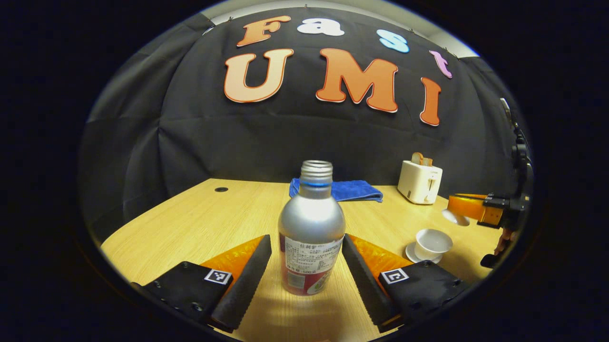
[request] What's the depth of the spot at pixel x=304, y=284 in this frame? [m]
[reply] 0.115 metres
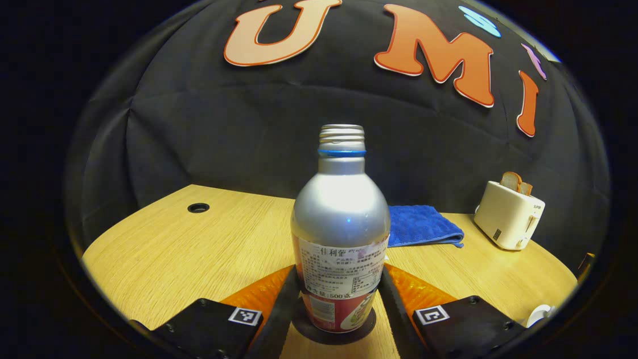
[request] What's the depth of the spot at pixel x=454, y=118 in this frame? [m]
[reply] 0.342 metres
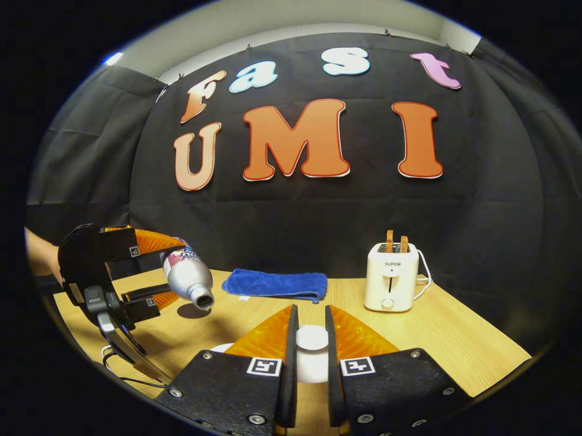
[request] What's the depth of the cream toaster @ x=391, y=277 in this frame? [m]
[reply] 0.366 metres
